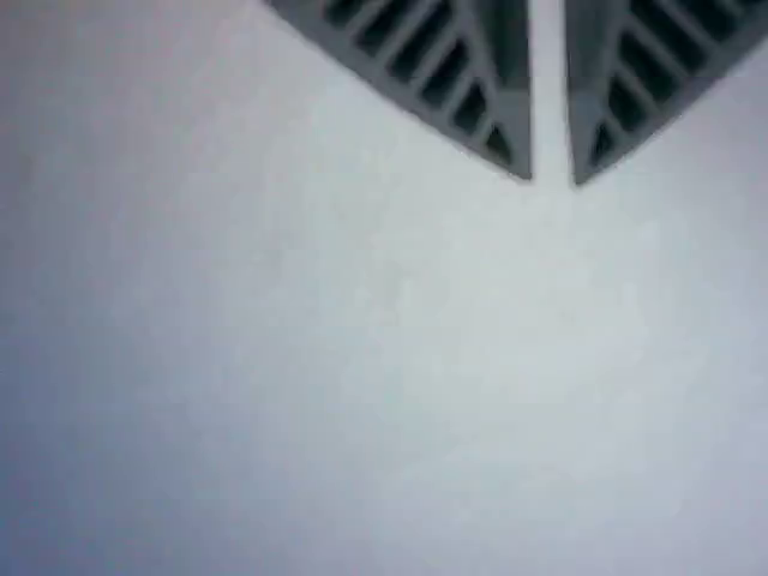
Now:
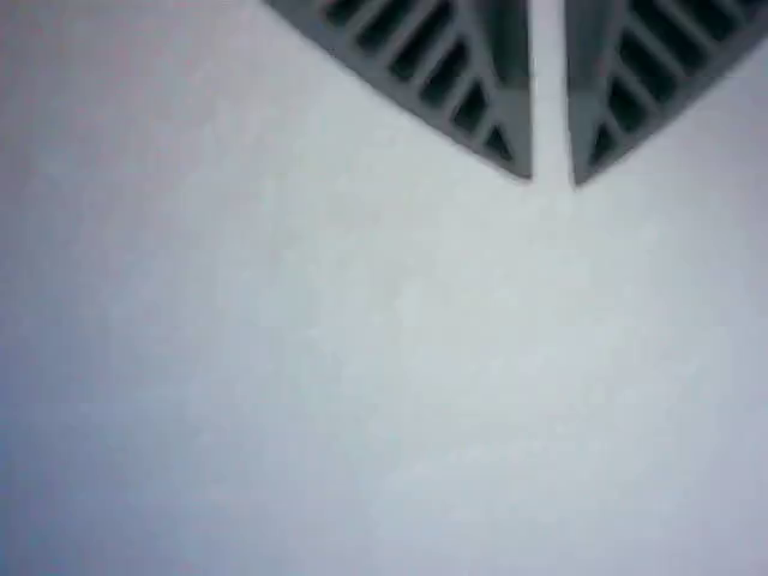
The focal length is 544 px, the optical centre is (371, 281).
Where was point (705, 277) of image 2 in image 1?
[704, 278]
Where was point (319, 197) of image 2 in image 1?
[320, 198]
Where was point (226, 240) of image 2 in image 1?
[227, 241]
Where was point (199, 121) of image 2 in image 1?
[200, 122]
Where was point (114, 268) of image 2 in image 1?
[116, 269]
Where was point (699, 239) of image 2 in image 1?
[698, 240]
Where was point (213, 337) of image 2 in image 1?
[214, 338]
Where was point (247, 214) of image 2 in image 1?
[249, 215]
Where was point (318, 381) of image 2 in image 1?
[320, 381]
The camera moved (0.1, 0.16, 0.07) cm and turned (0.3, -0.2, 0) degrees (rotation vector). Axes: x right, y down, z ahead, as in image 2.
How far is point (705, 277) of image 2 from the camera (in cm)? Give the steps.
Same point in image 1: (704, 278)
Lens distortion: small
With the camera's turn undone = (704, 278) rotated by (-0.3, 0.2, 0) degrees = (707, 281)
Shift in y = 281 - 277 = 4 px, too small to triangulate
Depth ≈ 19.4 cm
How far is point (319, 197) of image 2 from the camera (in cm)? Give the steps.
Same point in image 1: (320, 198)
Lens distortion: small
With the camera's turn undone = (320, 198) rotated by (-0.3, 0.2, 0) degrees = (322, 201)
Shift in y = 201 - 197 = 4 px, too small to triangulate
Depth ≈ 21.2 cm
